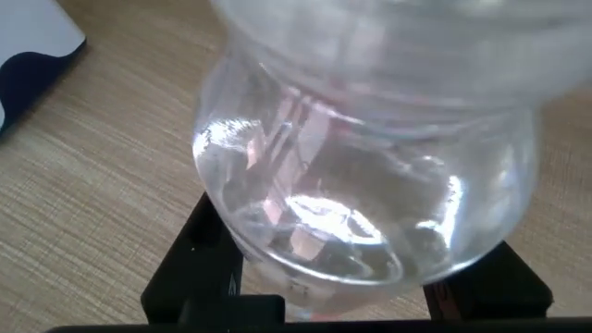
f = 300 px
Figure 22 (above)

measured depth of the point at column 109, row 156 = 20.7cm
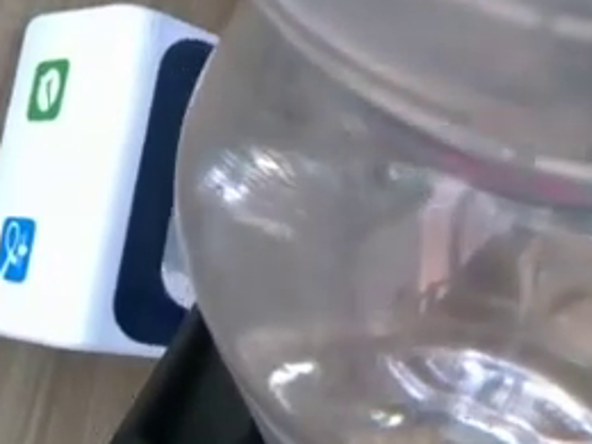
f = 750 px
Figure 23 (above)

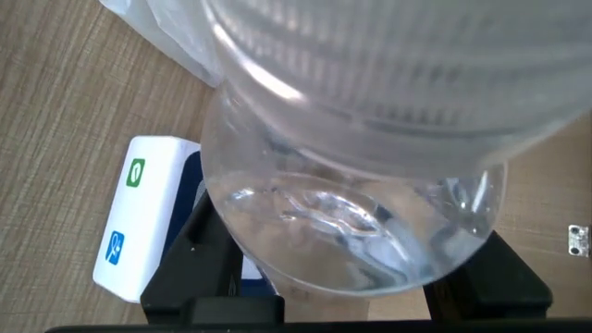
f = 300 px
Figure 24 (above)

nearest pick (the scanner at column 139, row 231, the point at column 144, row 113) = the scanner at column 139, row 231
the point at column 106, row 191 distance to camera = 19.9cm
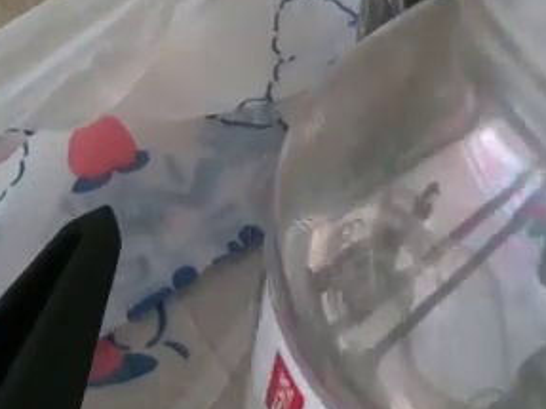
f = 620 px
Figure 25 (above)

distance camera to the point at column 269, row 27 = 20.1cm
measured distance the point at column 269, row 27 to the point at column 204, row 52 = 2.3cm
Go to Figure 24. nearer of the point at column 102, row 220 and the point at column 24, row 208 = the point at column 24, row 208
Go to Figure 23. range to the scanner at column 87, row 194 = 21.1cm
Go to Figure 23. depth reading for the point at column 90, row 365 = 25.8cm
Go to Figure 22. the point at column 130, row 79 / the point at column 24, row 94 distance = 6.5cm
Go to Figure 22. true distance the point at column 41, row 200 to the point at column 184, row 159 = 9.3cm
